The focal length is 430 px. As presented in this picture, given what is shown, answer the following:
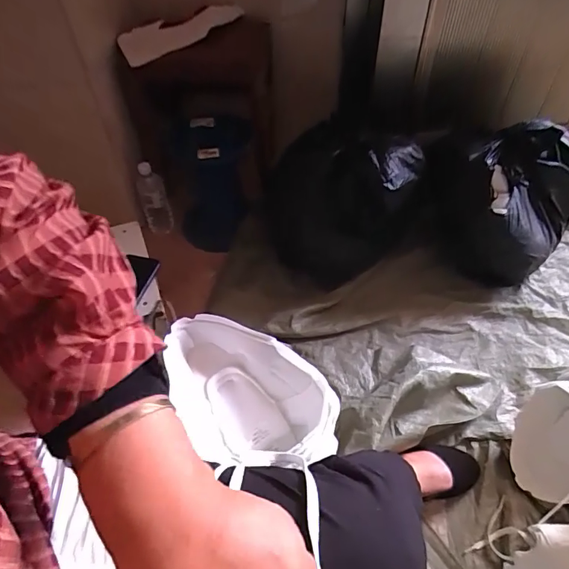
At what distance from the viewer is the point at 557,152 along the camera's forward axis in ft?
3.231

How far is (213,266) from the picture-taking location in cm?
113.2

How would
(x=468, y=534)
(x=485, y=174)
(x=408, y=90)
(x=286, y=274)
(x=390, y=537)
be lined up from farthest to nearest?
(x=408, y=90), (x=286, y=274), (x=485, y=174), (x=468, y=534), (x=390, y=537)

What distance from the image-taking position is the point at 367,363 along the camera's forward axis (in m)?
0.923

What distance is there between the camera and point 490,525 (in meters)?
0.726

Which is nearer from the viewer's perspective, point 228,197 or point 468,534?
point 468,534

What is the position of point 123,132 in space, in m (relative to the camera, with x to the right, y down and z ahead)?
(-0.393, -0.373, 1.045)

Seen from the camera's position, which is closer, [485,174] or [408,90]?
[485,174]

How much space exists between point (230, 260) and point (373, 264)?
373 mm

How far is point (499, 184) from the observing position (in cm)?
95.2

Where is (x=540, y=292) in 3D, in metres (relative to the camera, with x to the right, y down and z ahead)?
(0.623, 0.020, 1.036)

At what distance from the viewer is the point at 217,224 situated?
1199 millimetres

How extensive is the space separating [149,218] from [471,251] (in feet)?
2.647

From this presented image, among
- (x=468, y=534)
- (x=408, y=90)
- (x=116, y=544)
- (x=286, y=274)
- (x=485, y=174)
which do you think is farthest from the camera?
(x=408, y=90)

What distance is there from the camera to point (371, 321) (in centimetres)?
98.8

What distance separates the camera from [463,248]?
3.305 ft

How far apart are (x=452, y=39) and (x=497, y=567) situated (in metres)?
1.210

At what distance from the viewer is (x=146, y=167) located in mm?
1044

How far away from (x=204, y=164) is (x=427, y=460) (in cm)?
85.4

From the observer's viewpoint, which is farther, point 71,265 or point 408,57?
point 408,57

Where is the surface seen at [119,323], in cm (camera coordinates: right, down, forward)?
(-9.8, 2.3, 25.2)

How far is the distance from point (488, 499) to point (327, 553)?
577 mm
